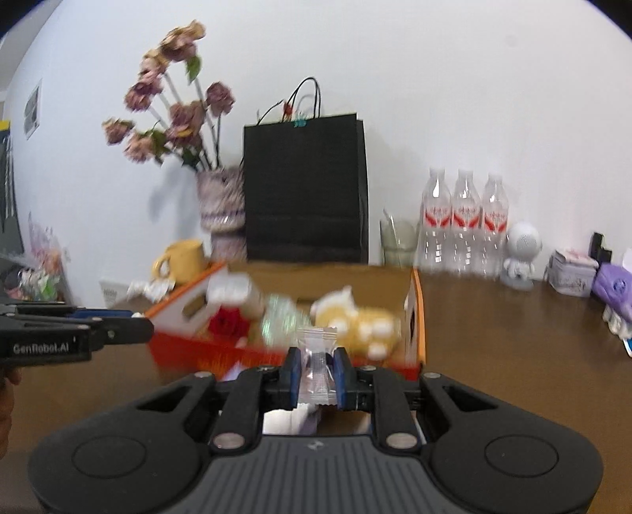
Query: So how far away from us is point (x=334, y=41) in this picture?
[a] 1391 mm [b] 502 mm [c] 836 mm [d] 302 mm
Result: b
Query: distance from camera to point (x=459, y=258)?
[a] 342 mm [b] 587 mm
Result: b
Query: How far does point (x=128, y=320) lie from the point of view of this shot?
[a] 148 mm [b] 99 mm [c] 44 mm [d] 66 mm
Result: a
Query: So how much further back is point (x=355, y=165) than point (x=151, y=444), then?
[a] 149 mm [b] 261 mm [c] 456 mm [d] 85 mm
Result: c
Query: Of point (x=80, y=151) and point (x=168, y=391), which lies nearer to the camera?
[a] point (x=80, y=151) [b] point (x=168, y=391)
Result: b
Query: Determine the distance from point (x=128, y=320) to point (x=80, y=151).
[a] 631 mm [b] 1375 mm
Result: b
